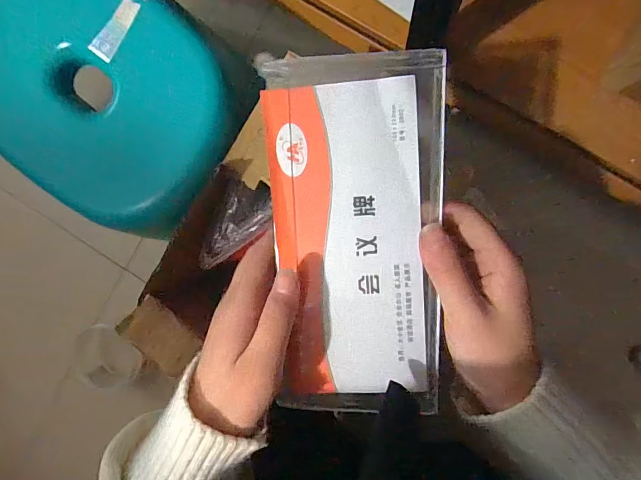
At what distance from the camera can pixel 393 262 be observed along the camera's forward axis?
23.6 centimetres

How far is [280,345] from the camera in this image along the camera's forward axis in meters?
0.220

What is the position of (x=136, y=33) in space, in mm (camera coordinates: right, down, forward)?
(-163, -184, 351)

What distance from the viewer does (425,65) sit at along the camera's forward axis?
21.5cm

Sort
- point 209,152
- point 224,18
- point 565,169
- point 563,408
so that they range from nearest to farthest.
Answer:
point 563,408 < point 209,152 < point 565,169 < point 224,18

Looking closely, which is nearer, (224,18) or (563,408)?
(563,408)

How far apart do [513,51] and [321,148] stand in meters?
0.314

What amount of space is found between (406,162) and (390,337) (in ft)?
0.349

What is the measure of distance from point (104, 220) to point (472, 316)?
34.7 cm

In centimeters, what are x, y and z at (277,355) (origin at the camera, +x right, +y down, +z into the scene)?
(-2.4, 6.4, 21.9)

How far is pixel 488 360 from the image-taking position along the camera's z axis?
0.715 ft

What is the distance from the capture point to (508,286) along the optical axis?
22.1 cm

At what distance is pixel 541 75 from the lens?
16.02 inches

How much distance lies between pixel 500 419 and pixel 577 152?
337mm

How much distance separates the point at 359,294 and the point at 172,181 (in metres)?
0.239

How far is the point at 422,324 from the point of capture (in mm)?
240

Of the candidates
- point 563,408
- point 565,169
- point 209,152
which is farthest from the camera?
point 565,169

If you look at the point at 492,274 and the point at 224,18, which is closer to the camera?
the point at 492,274

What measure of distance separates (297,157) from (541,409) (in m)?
0.196

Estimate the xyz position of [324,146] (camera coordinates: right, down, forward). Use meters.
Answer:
(0.002, -0.054, 0.229)

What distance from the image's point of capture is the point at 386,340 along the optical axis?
0.806 feet

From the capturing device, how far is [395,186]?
0.748 feet
